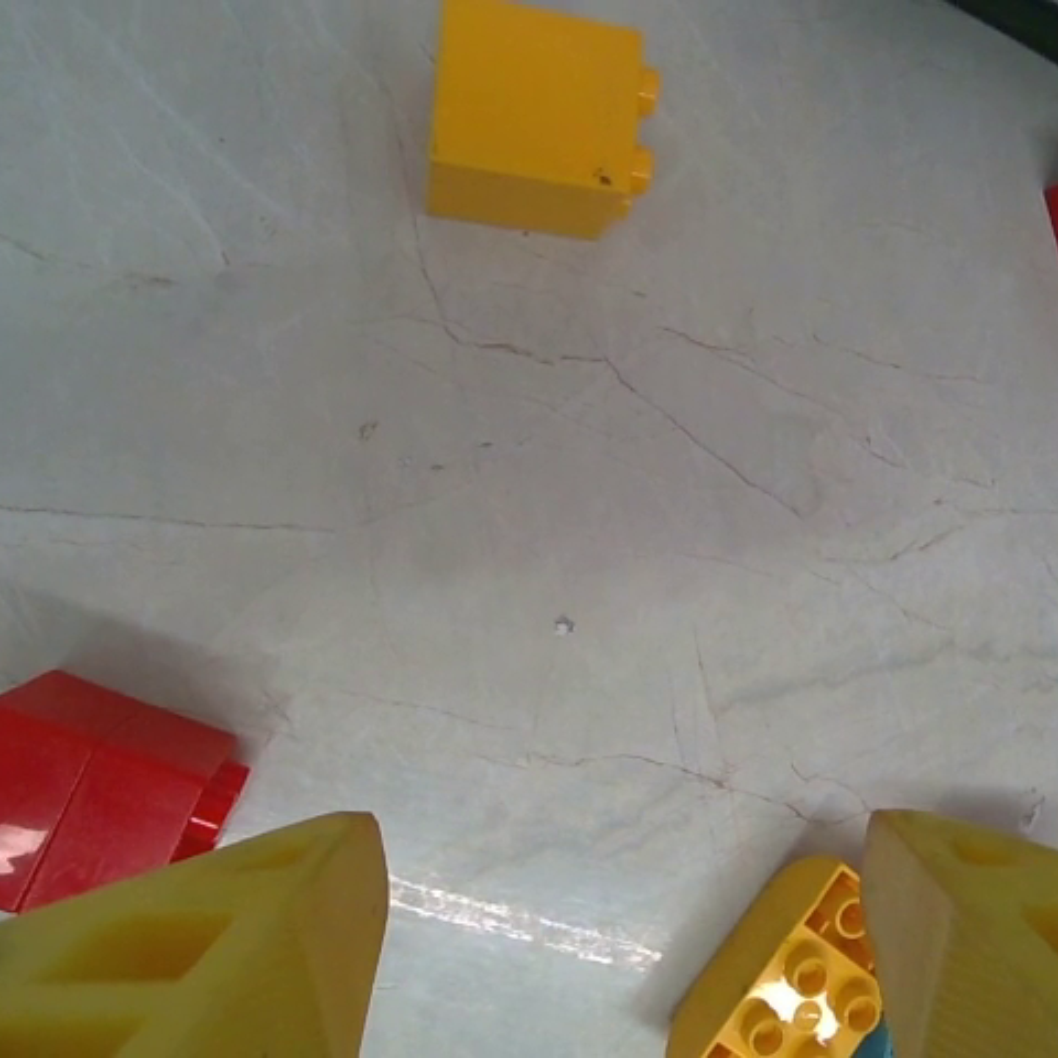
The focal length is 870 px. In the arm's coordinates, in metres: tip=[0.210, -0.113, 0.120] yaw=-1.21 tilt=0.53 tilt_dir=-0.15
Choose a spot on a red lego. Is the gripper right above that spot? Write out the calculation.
Red lego: at (78, 785)
Going straight down, the gripper lands at: (490, 691)
Offset right in the picture ≈ -0.076 m
Offset up in the picture ≈ -0.009 m
Picture right, in the arm's axes = (cos(yaw), sin(yaw)) = (cos(-1.21), sin(-1.21)) = (0.353, -0.936)
Picture up, in the arm's axes = (-sin(yaw), cos(yaw)) = (0.936, 0.353)
Move = offset right × picture right + offset up × picture up = -0.076 × (0.353, -0.936) + (-0.009) × (0.936, 0.353) = (-0.035, 0.068) m
New position = tip + move = (0.210, -0.113) + (-0.035, 0.068) = (0.175, -0.045) m
Distance to move = √((-0.035)² + 0.068²) = 0.076 m
Lined up (within 0.02 m)? 0.076 ≥ 0.02, so no
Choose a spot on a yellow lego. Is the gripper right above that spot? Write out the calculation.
Yellow lego: at (794, 995)
Going straight down, the gripper lands at: (490, 691)
Offset right in the picture ≈ 0.064 m
Offset up in the picture ≈ -0.069 m
Picture right, in the arm's axes = (cos(yaw), sin(yaw)) = (cos(-1.21), sin(-1.21)) = (0.353, -0.936)
Picture up, in the arm's axes = (-sin(yaw), cos(yaw)) = (0.936, 0.353)
Move = offset right × picture right + offset up × picture up = 0.064 × (0.353, -0.936) + (-0.069) × (0.936, 0.353) = (-0.042, -0.084) m
New position = tip + move = (0.210, -0.113) + (-0.042, -0.084) = (0.168, -0.197) m
Distance to move = √((-0.042)² + (-0.084)²) = 0.094 m
Lined up (within 0.02 m)? 0.094 ≥ 0.02, so no
